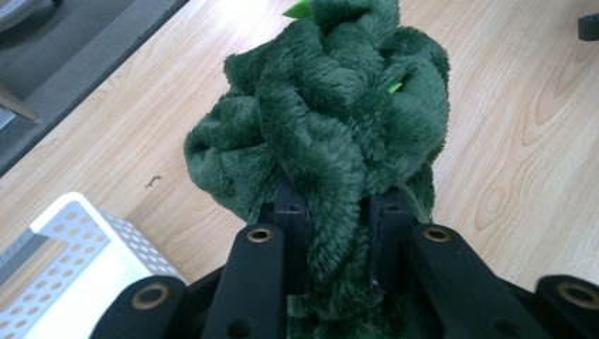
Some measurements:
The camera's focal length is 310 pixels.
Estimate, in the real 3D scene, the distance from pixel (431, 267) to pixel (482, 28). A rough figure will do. 38 cm
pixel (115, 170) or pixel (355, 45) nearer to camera Pixel (355, 45)
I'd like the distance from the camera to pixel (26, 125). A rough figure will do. 116 cm
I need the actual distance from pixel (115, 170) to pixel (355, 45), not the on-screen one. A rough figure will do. 35 cm
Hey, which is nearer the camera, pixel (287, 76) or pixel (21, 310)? Pixel (287, 76)
